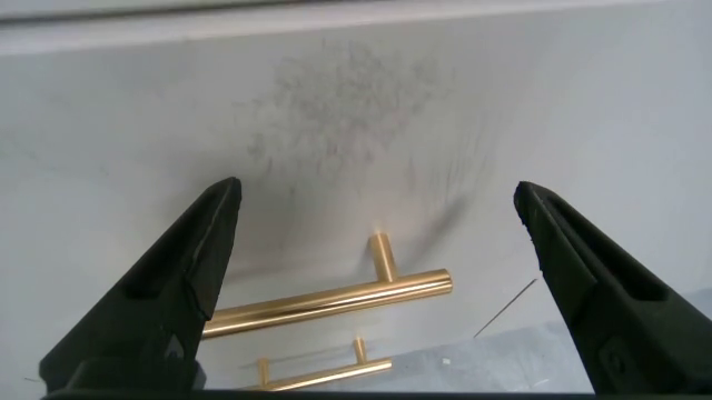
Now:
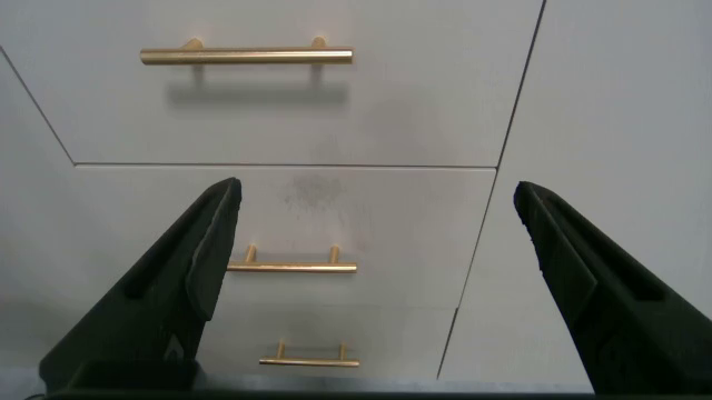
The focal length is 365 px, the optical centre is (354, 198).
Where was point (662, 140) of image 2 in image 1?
out of view
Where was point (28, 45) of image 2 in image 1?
out of view
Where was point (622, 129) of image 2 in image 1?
out of view
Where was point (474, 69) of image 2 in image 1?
out of view
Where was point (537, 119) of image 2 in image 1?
out of view
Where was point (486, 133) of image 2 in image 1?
out of view
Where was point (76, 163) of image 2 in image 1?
out of view
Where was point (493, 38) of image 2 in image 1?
out of view
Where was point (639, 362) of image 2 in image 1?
on the gripper
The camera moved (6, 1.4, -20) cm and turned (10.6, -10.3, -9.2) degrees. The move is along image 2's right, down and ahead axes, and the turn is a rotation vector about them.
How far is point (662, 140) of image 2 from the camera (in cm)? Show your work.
In image 1: out of view, so can't triangulate
Depth by eye ≈ 32.6 cm
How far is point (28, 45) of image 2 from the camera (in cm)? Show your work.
In image 1: out of view, so can't triangulate
Depth by eye ≈ 27.1 cm
